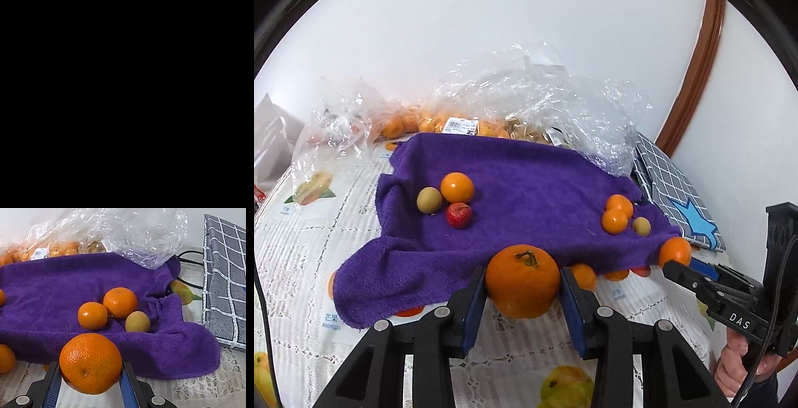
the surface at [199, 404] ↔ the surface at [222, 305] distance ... 12.9 cm
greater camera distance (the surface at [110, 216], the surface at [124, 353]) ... the surface at [110, 216]
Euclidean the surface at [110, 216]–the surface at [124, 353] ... 30.4 cm
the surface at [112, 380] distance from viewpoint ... 10.5 cm
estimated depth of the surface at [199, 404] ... 12.8 cm
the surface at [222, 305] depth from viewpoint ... 20.4 cm
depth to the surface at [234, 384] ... 13.7 cm
